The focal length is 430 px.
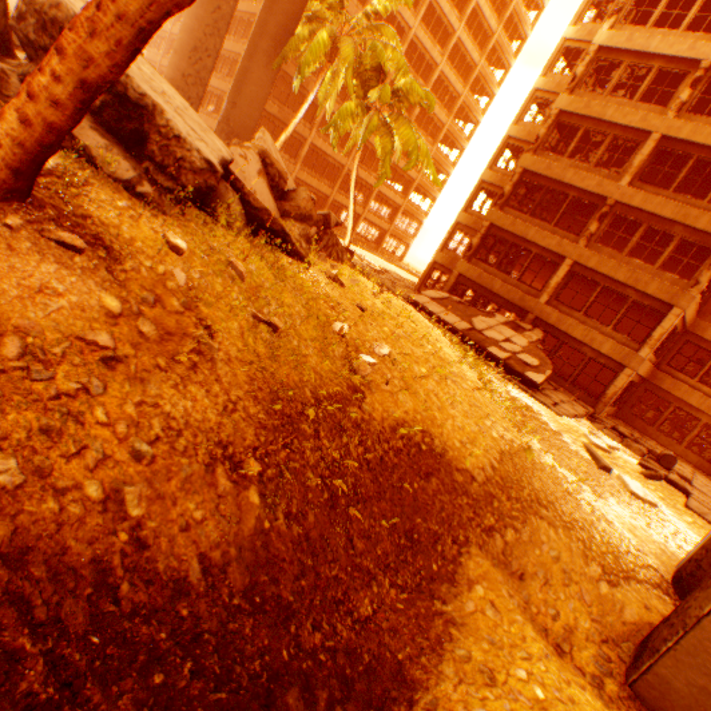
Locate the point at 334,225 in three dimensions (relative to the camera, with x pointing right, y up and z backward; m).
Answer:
(-0.76, 4.64, -15.50)

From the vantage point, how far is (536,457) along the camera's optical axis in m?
10.4

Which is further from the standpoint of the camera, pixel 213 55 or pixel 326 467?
pixel 213 55

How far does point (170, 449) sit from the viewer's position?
4.01 meters

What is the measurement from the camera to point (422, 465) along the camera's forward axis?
25.1ft

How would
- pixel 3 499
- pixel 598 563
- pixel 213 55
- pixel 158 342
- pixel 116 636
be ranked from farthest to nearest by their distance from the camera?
1. pixel 213 55
2. pixel 598 563
3. pixel 158 342
4. pixel 116 636
5. pixel 3 499

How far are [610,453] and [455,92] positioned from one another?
139 ft

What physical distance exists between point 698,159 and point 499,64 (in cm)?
3606

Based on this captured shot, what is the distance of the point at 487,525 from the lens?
7904 millimetres

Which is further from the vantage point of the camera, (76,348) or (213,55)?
(213,55)

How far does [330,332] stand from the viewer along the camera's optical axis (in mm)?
7711

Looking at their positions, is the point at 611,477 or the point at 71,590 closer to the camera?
the point at 71,590

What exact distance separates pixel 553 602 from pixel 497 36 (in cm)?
5235

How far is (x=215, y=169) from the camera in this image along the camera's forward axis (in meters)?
5.89

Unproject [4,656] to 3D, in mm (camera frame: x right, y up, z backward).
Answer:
(-2033, -1749, -2386)

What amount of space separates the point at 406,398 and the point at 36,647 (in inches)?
255

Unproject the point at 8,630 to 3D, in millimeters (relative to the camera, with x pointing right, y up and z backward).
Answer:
(-2036, -1615, -2422)

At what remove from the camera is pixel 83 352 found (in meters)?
3.76

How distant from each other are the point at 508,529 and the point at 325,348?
494 cm

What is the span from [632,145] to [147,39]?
25.2 m

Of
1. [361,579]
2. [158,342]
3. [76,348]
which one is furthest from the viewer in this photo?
[361,579]

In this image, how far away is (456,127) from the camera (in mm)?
47316

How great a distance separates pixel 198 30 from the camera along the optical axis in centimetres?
1780
